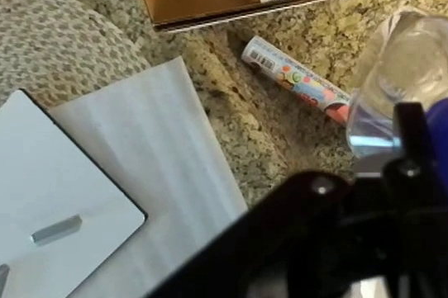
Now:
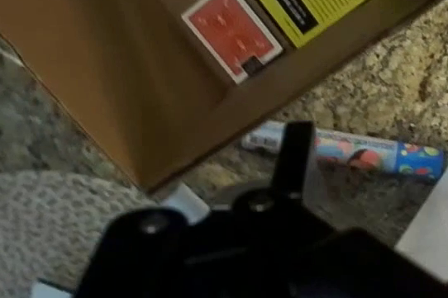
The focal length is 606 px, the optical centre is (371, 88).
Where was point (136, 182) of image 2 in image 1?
[150, 19]
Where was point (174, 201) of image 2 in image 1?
[165, 67]
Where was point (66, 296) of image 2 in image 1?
[37, 114]
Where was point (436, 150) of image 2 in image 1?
hidden
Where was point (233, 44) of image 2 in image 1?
out of view
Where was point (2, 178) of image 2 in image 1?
out of view
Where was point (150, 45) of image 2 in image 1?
out of view
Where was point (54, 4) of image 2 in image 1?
out of view
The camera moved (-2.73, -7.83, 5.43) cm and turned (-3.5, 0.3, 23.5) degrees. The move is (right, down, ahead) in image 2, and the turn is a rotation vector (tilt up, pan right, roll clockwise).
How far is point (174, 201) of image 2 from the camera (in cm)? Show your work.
In image 1: (165, 67)
Lens distortion: small
Without the rotation = (165, 67) rotated by (3.5, -0.3, -23.5) degrees = (163, 116)
Parallax in y = 116 - 201 = -85 px
Pixels from centre = 116 - 88 = 28 px
Depth = (focal length × move down - pixels from centre × move ahead) / parallax = (606 × (-7.83) - 28 × 5.43) / (-85) = (-4744.98 - 152.04) / (-85) = -4897.02 / (-85) = 57.6 cm
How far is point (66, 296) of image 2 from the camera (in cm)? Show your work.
In image 1: (37, 114)
Lens distortion: small
Without the rotation = (37, 114) rotated by (3.5, -0.3, -23.5) degrees = (66, 209)
Parallax in y = 209 - 296 = -87 px
Pixels from centre = 209 - 88 = 121 px
Depth = (focal length × move down - pixels from centre × move ahead) / parallax = (606 × (-7.83) - 121 × 5.43) / (-87) = (-4744.98 - 657.03) / (-87) = -5402.01 / (-87) = 62.1 cm
